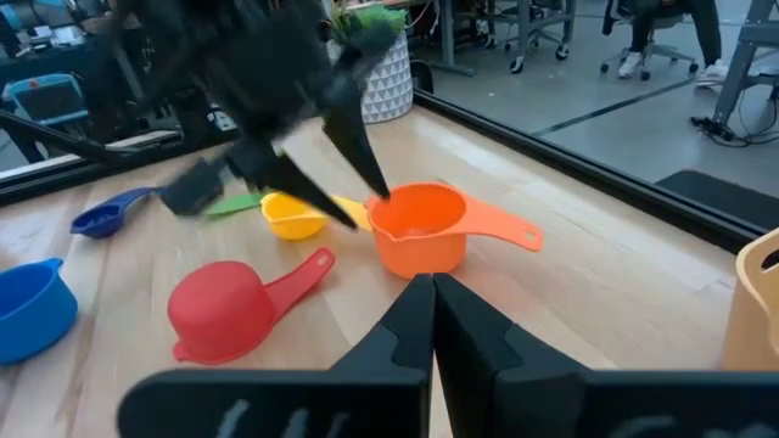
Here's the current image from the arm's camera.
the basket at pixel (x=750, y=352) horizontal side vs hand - Right.
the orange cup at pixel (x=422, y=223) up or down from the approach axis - Down.
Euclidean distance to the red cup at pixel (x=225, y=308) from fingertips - 22 centimeters.
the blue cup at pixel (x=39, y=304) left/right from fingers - 29 centimeters left.
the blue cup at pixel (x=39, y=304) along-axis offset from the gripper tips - 17 centimeters.
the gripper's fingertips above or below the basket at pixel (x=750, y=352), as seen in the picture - Above.
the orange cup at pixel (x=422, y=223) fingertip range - 25 centimeters.
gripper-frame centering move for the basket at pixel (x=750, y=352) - 17 centimeters right and 8 centimeters down.
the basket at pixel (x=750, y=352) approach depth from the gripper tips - 7 centimeters.
